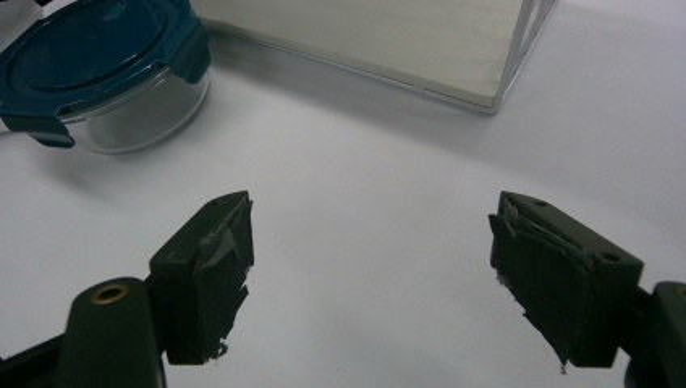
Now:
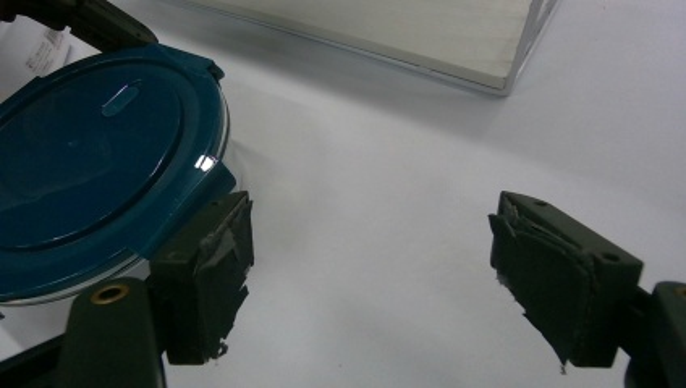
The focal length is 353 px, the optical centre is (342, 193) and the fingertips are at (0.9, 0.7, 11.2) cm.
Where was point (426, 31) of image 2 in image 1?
[418, 52]
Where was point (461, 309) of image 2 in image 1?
[457, 313]
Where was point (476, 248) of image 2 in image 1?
[470, 255]
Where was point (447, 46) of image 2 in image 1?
[438, 66]
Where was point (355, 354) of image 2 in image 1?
[352, 359]
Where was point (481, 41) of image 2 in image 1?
[470, 62]
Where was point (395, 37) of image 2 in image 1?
[389, 58]
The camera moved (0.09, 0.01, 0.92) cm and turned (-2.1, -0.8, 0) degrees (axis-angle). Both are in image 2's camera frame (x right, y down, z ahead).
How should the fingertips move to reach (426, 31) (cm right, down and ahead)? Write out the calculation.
Same point in image 1: (418, 52)
Lens distortion: small
With the camera's turn undone = (418, 52) rotated by (2.1, 0.8, 0) degrees = (424, 36)
Shift in y = 36 - 31 = 5 px, too small to triangulate
Depth: about 26.2 cm
Right of the camera = (x - centre x) * depth / focal length = (426 - 342) * 26.2 / 353 = 6.2 cm
Down from the camera = (y - centre y) * depth / focal length = (31 - 193) * 26.2 / 353 = -12.0 cm
Offset = (right, down, depth) - fingertips = (6.2, -12.0, 26.2) - (0.9, 0.7, 11.2) = (5.3, -12.7, 15.0) cm
If I closed now, would that point be between the fingertips? no
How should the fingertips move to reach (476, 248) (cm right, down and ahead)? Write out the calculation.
Same point in image 1: (470, 255)
Lens distortion: small
With the camera's turn undone = (470, 255) rotated by (2.1, 0.8, 0) degrees = (475, 242)
Shift in y = 242 - 248 = -6 px, too small to triangulate
Depth: about 18.8 cm
Right of the camera = (x - centre x) * depth / focal length = (476 - 342) * 18.8 / 353 = 7.1 cm
Down from the camera = (y - centre y) * depth / focal length = (248 - 193) * 18.8 / 353 = 2.9 cm
Offset = (right, down, depth) - fingertips = (7.1, 2.9, 18.8) - (0.9, 0.7, 11.2) = (6.2, 2.2, 7.6) cm
If I closed now, would that point be between the fingertips? no
